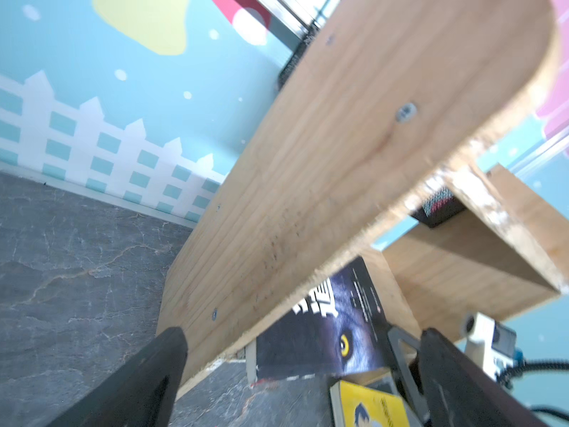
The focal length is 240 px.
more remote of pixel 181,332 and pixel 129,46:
pixel 129,46
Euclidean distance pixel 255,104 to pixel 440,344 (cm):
42
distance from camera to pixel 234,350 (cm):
20
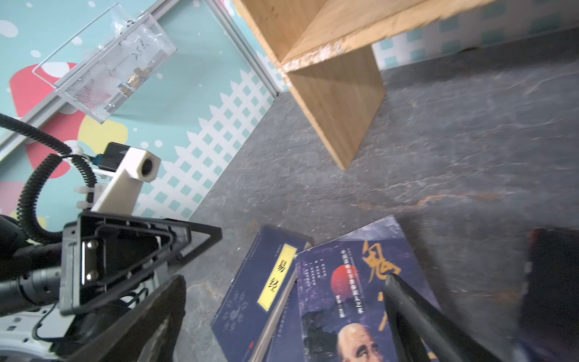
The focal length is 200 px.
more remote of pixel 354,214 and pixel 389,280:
pixel 354,214
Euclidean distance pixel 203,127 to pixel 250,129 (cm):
19
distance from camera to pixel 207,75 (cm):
71
